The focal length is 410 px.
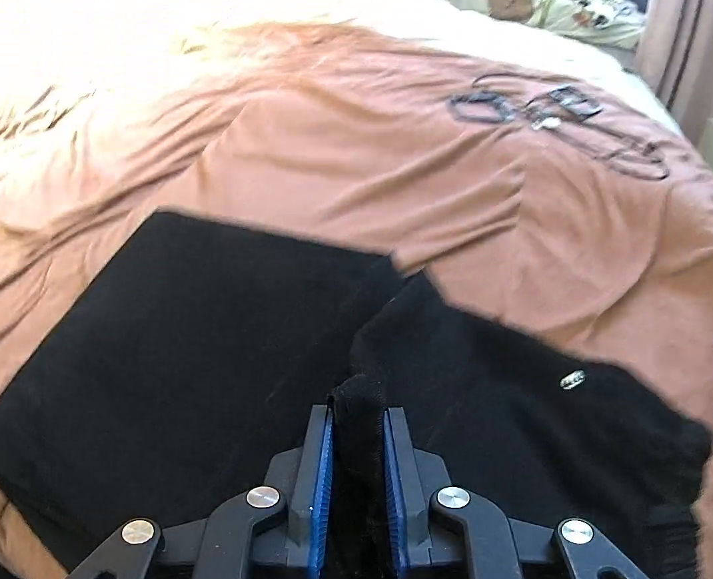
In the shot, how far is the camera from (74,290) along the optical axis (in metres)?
0.30

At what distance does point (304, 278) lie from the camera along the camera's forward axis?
27.2cm

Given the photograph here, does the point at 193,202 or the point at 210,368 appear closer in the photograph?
the point at 210,368

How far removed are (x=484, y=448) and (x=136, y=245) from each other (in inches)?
11.11

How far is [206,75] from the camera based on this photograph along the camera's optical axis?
1.938 feet

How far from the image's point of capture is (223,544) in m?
0.06

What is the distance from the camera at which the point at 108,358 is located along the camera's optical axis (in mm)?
233

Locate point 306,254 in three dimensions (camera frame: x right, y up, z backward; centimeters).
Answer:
(-3.4, 2.4, -28.7)

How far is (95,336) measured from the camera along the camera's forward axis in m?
0.24

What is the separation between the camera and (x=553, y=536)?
0.206 ft

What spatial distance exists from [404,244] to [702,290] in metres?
0.33

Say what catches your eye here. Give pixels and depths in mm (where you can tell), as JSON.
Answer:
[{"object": "small silver button", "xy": [572, 378]}, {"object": "black fabric pants", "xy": [201, 358], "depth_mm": 238}]

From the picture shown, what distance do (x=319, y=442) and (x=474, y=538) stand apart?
0.05 m

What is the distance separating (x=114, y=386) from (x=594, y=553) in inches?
9.93

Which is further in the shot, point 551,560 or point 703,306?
point 703,306

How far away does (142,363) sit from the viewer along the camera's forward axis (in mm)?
234

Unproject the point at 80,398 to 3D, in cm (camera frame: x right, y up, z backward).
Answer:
(-16.9, -6.4, -21.2)

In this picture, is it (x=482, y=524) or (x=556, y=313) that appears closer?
(x=482, y=524)
